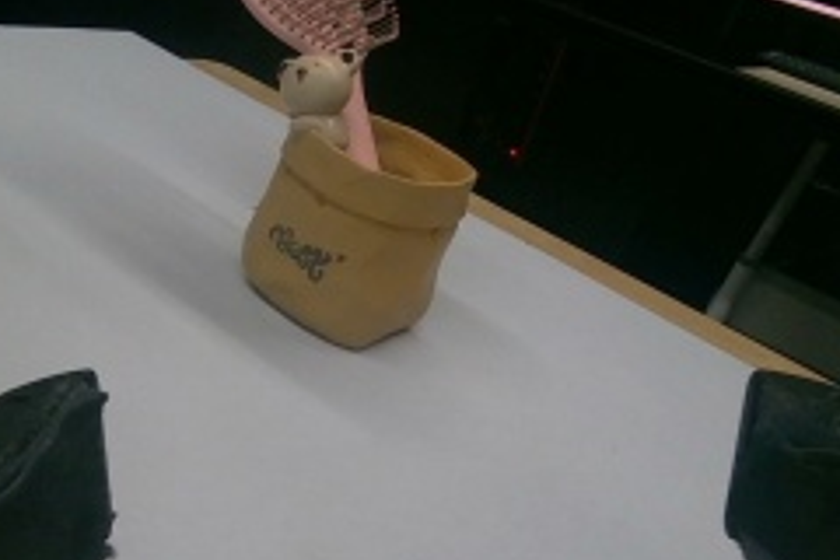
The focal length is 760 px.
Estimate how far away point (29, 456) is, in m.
0.072
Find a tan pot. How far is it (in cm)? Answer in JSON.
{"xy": [348, 232], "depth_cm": 29.2}
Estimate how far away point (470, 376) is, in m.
0.329
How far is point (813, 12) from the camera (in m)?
1.365
